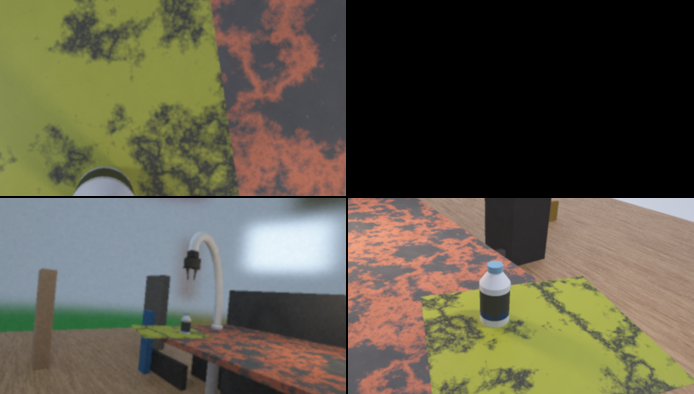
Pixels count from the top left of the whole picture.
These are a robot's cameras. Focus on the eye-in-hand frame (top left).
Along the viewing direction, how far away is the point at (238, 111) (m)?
That's 0.474 m.
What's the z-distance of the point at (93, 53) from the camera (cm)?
Its depth is about 45.4 cm.
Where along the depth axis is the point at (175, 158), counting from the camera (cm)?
I'd say 46.3 cm.
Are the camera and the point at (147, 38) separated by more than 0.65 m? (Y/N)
N.
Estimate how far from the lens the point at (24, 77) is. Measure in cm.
44.3 cm from the camera.
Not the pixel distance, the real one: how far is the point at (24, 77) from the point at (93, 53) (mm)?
approx 77 mm
